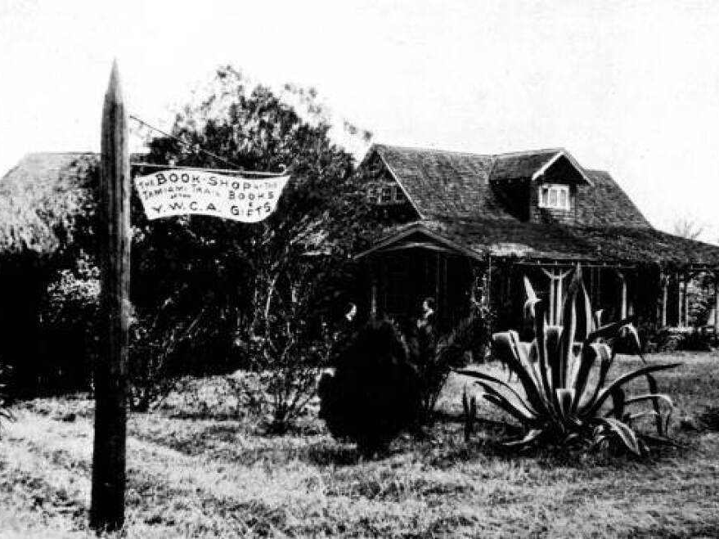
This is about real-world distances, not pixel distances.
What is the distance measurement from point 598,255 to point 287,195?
984cm

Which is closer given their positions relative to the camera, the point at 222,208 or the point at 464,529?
the point at 464,529

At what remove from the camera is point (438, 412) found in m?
11.2

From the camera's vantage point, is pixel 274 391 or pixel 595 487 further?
pixel 274 391

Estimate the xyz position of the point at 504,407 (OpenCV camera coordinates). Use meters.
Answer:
(1.55, 1.48, 8.92)

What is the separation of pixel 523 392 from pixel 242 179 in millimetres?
7417

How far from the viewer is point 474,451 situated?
8716 millimetres

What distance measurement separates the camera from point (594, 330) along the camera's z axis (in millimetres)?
8929

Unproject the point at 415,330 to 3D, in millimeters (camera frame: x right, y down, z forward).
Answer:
(733, 807, 10997)

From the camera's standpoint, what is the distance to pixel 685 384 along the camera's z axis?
48.9ft

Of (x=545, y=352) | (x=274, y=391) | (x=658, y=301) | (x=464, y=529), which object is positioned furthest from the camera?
(x=658, y=301)

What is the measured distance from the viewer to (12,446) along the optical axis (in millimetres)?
9549

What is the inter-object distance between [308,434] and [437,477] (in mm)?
3104

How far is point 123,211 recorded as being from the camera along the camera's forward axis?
624cm

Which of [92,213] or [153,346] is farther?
[92,213]

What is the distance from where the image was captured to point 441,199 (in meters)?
28.0

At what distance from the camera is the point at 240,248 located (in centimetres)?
1887

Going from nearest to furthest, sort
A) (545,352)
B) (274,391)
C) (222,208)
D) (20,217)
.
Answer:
(222,208)
(545,352)
(274,391)
(20,217)

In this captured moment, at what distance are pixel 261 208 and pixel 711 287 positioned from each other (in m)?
30.5

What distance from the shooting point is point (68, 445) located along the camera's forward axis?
977cm

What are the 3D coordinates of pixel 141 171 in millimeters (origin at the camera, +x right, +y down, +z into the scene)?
(-4568, -2054, 17576)

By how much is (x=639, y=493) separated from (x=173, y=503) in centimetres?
378

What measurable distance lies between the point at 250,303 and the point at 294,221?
7.10 feet
